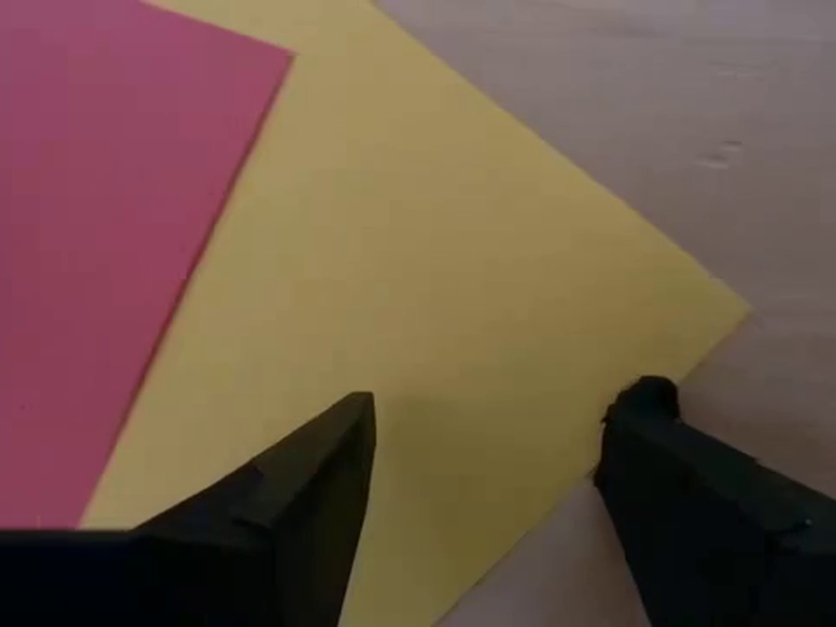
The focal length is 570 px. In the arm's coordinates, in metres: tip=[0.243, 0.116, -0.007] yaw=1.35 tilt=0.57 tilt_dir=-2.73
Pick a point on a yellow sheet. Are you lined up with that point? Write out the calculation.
Yellow sheet: pixel (448, 279)
Where the gripper would land: (486, 411)
Offset right in the image ≈ -0.007 m
Offset up in the image ≈ 0.026 m
Image right, in the arm's axes = (cos(yaw), sin(yaw)) = (cos(1.35), sin(1.35)) = (0.219, 0.976)
Image up, in the arm's axes = (-sin(yaw), cos(yaw)) = (-0.976, 0.219)
Move = offset right * image right + offset up * image up = -0.007 * (0.219, 0.976) + 0.026 * (-0.976, 0.219) = (-0.027, -0.001) m
Goal = tip + move = (0.243, 0.116) + (-0.027, -0.001) = (0.216, 0.115) m
Distance to move = sqrt((-0.027)^2 + (-0.001)^2) = 0.027 m
Lined up (within 0.02 m)? 0.027 >= 0.02, so no
